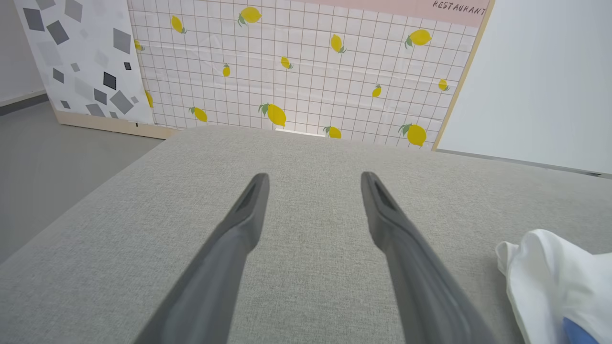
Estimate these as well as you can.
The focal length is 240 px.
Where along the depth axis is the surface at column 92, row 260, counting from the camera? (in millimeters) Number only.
210
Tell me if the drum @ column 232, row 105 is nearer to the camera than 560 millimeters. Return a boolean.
not in this picture
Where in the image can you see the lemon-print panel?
column 296, row 67
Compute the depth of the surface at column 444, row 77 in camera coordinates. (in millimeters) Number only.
835
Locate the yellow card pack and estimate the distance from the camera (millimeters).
not found
